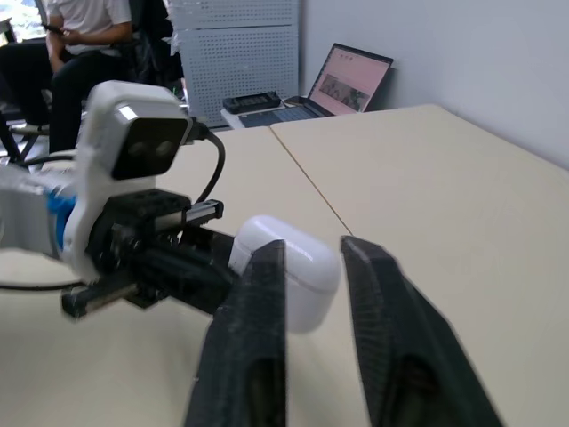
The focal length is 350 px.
Camera distance of the spot at pixel (66, 239)? Tell me briefly.
The depth is 18.9 cm.
Give an estimate of the distance between the spot at pixel (300, 188) and the spot at pixel (210, 233). Tell me briefly.
It's about 31.0 cm.
Is the spot at pixel (152, 144) more in the foreground than the spot at pixel (380, 278)? Return a boolean.
false
Let me know how far beyond the spot at pixel (210, 233) the spot at pixel (300, 188) sits along the viewing direction. Tell me briefly.
The spot at pixel (300, 188) is farther by 29.8 cm.
